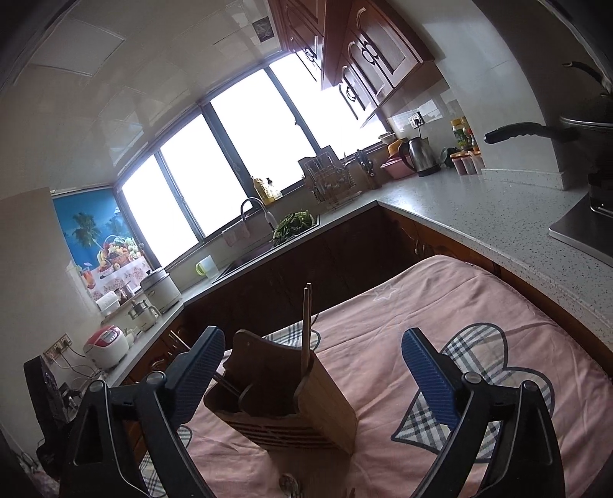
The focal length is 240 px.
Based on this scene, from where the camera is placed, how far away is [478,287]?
1.108ft

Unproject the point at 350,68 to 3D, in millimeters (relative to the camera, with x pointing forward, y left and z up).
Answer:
(1015, -226, 1134)

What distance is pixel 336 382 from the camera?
0.348 m

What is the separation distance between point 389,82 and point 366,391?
3.699 ft

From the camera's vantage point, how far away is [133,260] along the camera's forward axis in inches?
74.14

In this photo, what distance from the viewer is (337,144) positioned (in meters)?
1.802

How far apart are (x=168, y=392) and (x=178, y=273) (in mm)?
2323

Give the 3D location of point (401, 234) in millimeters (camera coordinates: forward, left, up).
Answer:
(1049, -423, 134)

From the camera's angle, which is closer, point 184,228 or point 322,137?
point 322,137

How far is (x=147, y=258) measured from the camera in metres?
2.082

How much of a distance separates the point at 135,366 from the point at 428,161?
1.933 meters

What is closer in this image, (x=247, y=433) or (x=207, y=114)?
(x=247, y=433)

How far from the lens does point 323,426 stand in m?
0.196

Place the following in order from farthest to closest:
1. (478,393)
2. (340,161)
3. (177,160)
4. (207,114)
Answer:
(177,160) > (207,114) > (340,161) > (478,393)

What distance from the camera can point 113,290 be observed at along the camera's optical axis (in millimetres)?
1418

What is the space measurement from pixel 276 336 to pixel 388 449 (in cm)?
41.3

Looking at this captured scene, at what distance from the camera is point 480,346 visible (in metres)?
0.243
